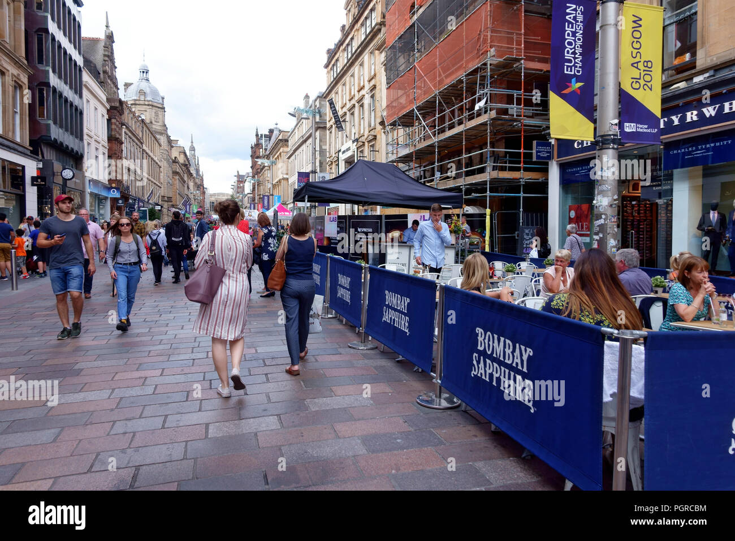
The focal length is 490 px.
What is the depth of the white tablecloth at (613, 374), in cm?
257.2
